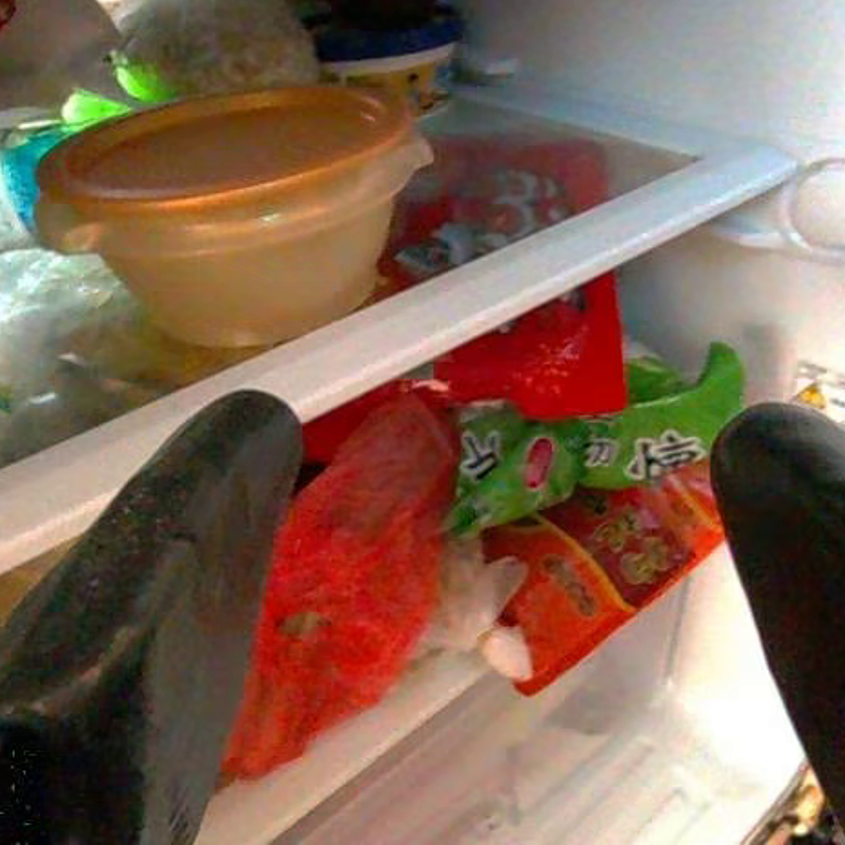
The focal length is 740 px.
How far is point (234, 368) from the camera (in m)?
0.237
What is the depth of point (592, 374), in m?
0.347
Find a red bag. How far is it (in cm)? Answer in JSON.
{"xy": [357, 590], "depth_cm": 32.7}
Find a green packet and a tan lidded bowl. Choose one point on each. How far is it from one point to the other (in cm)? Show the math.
Green packet: at (594, 447), depth ≈ 37.3 cm
Tan lidded bowl: at (228, 192), depth ≈ 21.6 cm
Gap in the image plane ≈ 16.0 cm
Depth gap = 37.3 − 21.6 = 15.7 cm
Straight-line distance = √(gap in the image plane² + depth gap²) = √(16.0² + 15.7²) = 22.4 cm
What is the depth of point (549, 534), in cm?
39.5
